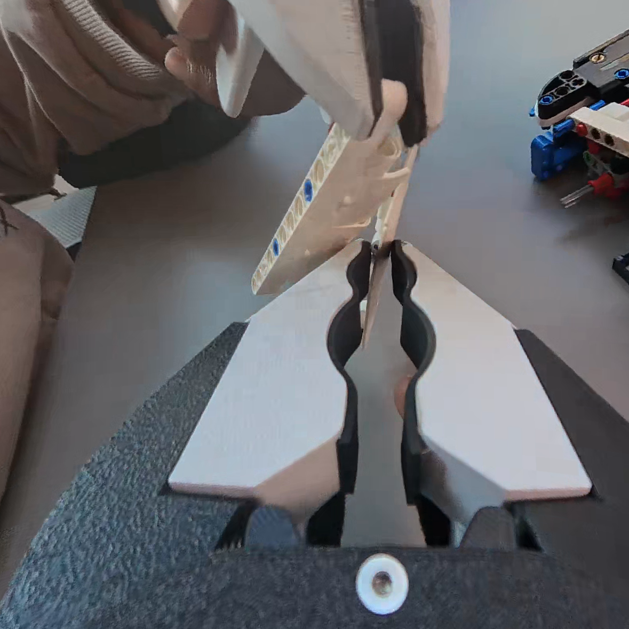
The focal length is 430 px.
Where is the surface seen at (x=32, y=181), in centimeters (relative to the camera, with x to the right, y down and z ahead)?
(-21.3, -10.7, 37.3)

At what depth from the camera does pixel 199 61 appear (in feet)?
0.519

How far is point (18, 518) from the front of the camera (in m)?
0.241

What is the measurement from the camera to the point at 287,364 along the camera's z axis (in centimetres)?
8.8

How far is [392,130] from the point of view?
8.3 cm

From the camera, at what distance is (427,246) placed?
20.7 centimetres

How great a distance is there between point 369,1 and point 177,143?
29.5 centimetres

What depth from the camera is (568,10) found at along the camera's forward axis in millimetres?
242

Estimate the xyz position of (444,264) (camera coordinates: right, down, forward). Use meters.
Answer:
(0.064, -0.025, 0.198)

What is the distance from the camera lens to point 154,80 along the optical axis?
0.768 feet

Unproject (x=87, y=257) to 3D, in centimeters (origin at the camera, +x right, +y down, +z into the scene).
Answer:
(-15.3, -4.3, 33.2)

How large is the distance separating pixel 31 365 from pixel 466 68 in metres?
0.322

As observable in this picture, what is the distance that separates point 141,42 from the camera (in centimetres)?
20.0

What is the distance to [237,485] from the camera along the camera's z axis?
69 millimetres

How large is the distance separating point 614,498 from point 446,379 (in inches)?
1.26
